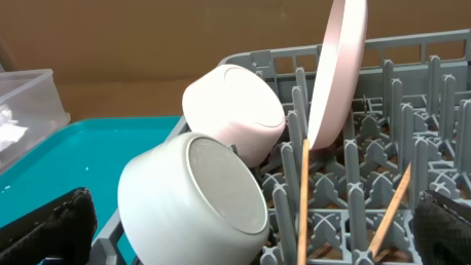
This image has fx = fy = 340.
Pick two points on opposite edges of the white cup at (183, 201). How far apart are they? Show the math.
Real size ≈ 10.7 cm
Opposite edges: (118, 201), (264, 201)
Size in pixels = 264 − 118 = 146 px
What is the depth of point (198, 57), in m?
0.693
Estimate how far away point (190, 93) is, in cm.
35.2
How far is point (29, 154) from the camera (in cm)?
50.5
